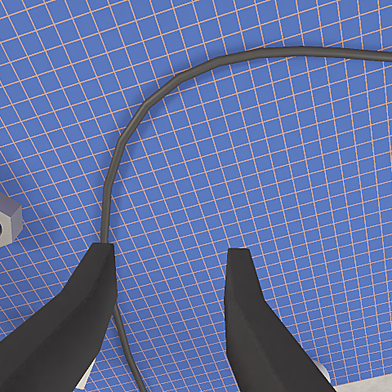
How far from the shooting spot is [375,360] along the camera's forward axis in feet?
1.047

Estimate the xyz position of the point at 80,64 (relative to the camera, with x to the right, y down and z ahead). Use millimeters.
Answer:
(-63, -73, 213)

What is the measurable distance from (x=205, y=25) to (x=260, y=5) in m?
0.030

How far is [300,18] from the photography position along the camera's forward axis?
0.202m

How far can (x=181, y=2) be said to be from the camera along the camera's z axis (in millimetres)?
199

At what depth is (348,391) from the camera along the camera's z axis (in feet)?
5.385

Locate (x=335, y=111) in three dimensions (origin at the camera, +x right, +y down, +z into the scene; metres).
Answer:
(0.083, -0.050, 0.224)

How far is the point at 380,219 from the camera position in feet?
0.846

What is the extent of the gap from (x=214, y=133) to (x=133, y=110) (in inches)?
1.94

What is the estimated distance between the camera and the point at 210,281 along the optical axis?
28.0cm

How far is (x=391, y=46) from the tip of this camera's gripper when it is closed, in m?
0.176

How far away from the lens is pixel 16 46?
0.684 ft

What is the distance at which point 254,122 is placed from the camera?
8.95 inches

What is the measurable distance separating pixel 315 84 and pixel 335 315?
18.1 cm

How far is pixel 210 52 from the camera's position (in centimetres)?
21.0

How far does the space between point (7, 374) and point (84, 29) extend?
0.177m

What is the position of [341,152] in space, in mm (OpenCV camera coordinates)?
(90, -27, 236)

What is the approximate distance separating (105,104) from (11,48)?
0.056 meters

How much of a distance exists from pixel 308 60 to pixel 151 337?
232 millimetres
